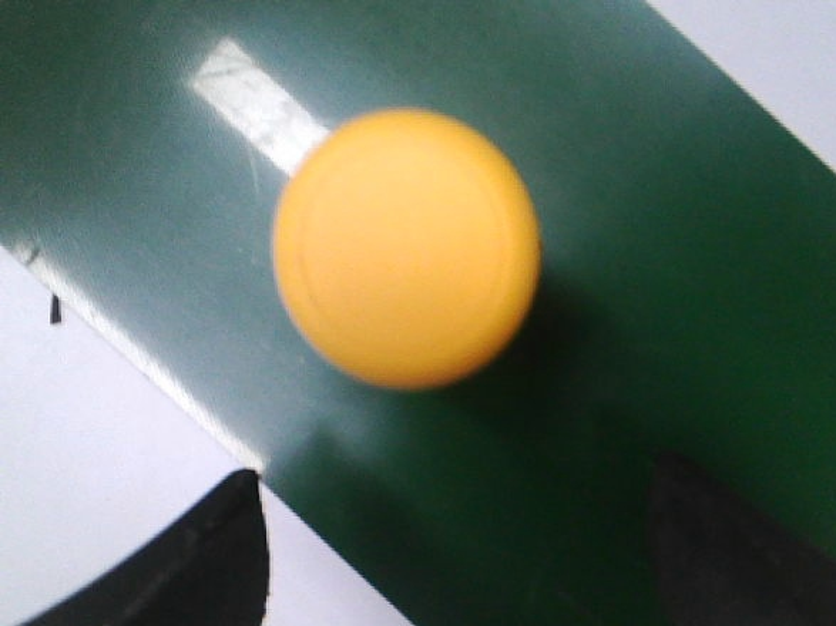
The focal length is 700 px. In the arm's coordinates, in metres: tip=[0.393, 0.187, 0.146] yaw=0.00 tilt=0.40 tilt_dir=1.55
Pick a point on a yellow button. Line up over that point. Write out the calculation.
Yellow button: pixel (406, 248)
Spot straight below the gripper: (465, 464)
Offset right in the image ≈ -0.007 m
Offset up in the image ≈ 0.040 m
Image right, in the arm's axes = (cos(yaw), sin(yaw)) = (cos(0.00), sin(0.00)) = (1.000, 0.000)
Image up, in the arm's axes = (-sin(yaw), cos(yaw)) = (0.000, 1.000)
Move = offset right × image right + offset up × image up = -0.007 × (1.000, 0.000) + 0.040 × (0.000, 1.000) = (-0.007, 0.040) m
Goal = tip + move = (0.393, 0.187) + (-0.007, 0.040) = (0.386, 0.227) m
Distance to move = √((-0.007)² + 0.040²) = 0.041 m
Already lined up (within 0.02 m)? 0.041 ≥ 0.02, so no
